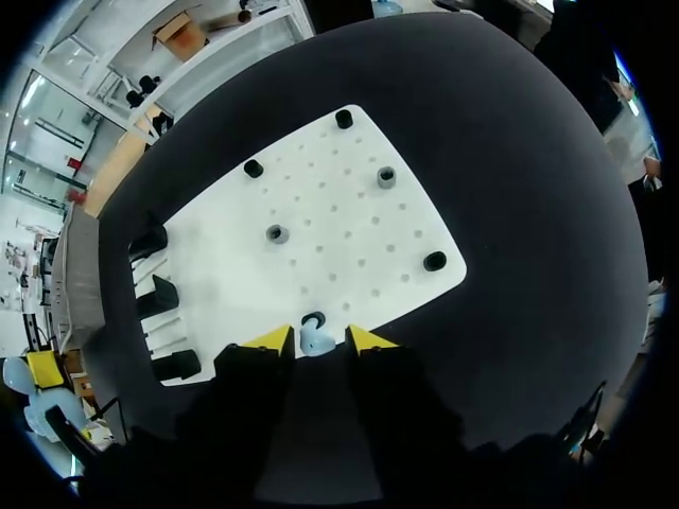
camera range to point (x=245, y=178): 17.1cm
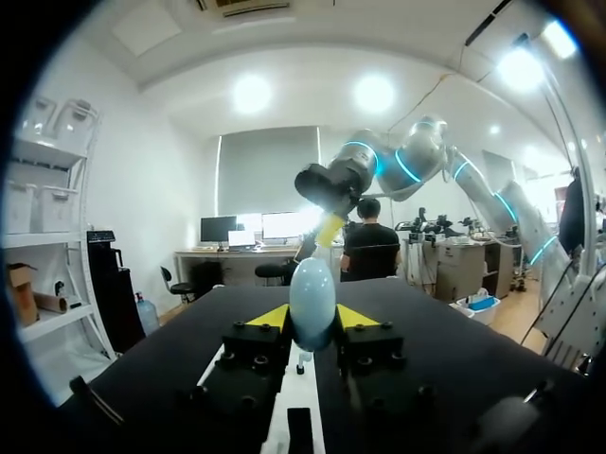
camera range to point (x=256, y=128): 264.3cm
